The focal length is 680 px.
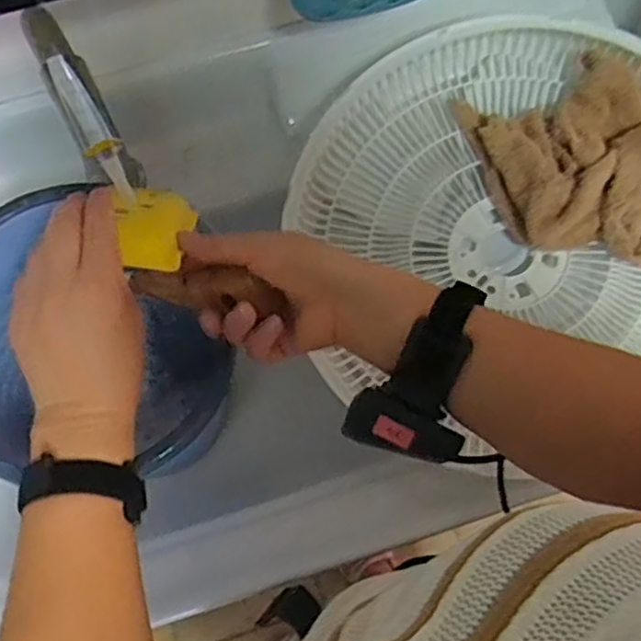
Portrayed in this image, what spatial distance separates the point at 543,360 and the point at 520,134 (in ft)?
0.900

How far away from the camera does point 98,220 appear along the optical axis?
0.421 metres

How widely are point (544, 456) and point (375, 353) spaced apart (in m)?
0.117

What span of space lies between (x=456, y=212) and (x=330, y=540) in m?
0.317

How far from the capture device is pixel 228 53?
0.627 m

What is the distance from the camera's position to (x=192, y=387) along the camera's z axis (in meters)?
0.664

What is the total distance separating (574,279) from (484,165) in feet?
0.420

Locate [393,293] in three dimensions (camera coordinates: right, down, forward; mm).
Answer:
(43, -15, 407)

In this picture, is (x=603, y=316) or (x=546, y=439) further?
(x=603, y=316)

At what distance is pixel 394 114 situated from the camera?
64.6 centimetres

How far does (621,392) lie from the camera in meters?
0.377

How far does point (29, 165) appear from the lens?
64.3 centimetres

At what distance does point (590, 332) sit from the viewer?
1.948 ft

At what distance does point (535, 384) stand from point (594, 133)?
0.300 m

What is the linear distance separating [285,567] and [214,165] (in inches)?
15.58

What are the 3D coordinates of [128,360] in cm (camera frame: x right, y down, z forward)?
(-11.5, 2.5, 40.8)

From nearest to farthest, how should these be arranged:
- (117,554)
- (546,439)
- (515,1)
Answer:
1. (117,554)
2. (546,439)
3. (515,1)

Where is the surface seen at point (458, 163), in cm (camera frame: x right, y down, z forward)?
(12.6, -14.2, 63.7)

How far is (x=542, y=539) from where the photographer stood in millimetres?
250

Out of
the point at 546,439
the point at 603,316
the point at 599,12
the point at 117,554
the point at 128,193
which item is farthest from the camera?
the point at 599,12

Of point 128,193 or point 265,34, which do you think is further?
point 265,34

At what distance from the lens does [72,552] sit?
34.4 cm

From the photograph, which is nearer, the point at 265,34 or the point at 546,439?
the point at 546,439
